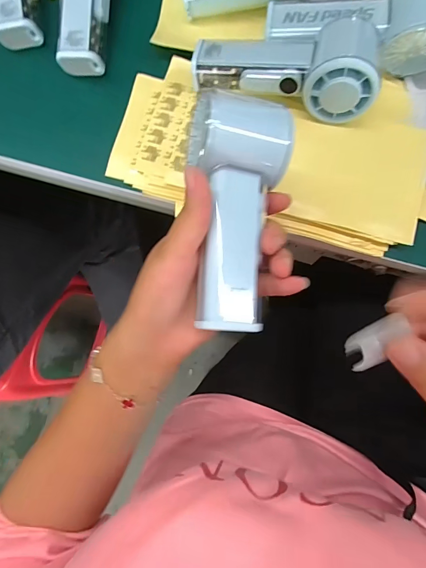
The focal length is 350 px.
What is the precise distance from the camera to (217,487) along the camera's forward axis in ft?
0.743

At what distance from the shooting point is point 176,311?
22.5 cm

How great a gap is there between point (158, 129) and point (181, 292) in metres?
0.176

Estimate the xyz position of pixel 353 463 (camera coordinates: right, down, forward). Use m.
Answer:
(0.147, 0.188, 0.367)

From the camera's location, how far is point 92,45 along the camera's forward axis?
1.069 ft

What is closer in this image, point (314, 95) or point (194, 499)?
point (194, 499)

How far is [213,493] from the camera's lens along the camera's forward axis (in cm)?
22.1

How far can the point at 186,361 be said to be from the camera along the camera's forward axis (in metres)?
0.592

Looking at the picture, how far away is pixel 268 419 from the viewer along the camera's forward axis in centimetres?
40.5

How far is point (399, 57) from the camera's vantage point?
305mm

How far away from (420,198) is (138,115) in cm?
26.2

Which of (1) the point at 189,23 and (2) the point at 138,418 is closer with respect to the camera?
(2) the point at 138,418

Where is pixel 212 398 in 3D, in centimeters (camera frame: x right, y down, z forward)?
(-0.1, 14.5, 44.4)

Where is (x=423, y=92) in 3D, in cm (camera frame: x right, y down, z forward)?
(19.3, -17.5, 32.2)

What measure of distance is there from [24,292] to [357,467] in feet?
1.603

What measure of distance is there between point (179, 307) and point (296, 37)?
25.2 centimetres

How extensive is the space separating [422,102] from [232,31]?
0.629ft

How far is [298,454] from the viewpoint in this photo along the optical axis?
0.355 m

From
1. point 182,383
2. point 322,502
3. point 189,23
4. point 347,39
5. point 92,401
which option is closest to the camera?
point 322,502

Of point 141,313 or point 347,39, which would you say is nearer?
point 141,313

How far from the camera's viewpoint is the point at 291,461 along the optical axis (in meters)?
0.343

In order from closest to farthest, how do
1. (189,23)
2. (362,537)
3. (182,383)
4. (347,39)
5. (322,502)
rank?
(362,537) < (322,502) < (347,39) < (189,23) < (182,383)

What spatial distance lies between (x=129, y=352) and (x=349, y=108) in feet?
0.858
